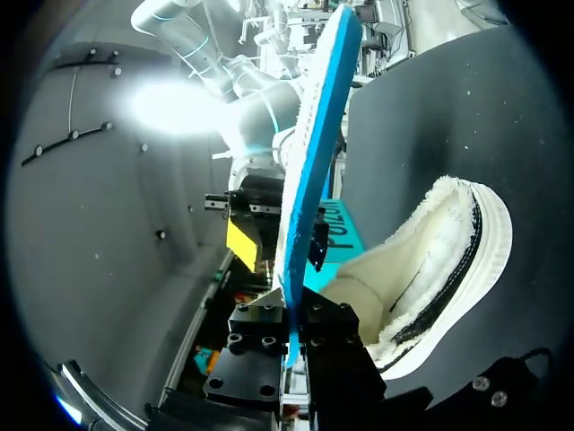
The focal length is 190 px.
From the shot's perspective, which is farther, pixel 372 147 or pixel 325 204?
pixel 325 204

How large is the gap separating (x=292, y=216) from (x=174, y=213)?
3.365 metres

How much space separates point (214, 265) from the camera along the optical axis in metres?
3.595

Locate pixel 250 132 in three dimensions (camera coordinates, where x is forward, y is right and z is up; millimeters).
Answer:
(302, -73, 155)

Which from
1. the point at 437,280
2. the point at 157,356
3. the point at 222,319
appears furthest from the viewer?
the point at 222,319

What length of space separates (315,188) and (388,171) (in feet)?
0.930

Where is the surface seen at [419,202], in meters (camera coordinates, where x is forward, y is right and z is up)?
(0.193, 0.155, 0.022)

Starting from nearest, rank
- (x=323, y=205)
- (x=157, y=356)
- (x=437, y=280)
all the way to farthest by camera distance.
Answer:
(x=437, y=280), (x=323, y=205), (x=157, y=356)

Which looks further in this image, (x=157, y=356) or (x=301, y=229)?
(x=157, y=356)

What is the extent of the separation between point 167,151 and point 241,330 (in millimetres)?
3309

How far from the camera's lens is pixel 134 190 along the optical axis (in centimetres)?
194.3

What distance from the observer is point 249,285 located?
3.441 meters

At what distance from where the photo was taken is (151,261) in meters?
2.296

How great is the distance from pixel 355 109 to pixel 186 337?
335.2 cm

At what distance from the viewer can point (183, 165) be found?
285.0 centimetres

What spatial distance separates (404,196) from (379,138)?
0.498 ft

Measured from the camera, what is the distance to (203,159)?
3.363 metres

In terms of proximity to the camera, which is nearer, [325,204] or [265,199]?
[265,199]

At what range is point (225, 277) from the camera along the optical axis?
11.496 feet

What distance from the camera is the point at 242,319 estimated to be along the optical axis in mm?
73

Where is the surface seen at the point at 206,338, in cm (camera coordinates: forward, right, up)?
(230.3, -132.1, -180.9)

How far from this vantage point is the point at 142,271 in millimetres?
2100
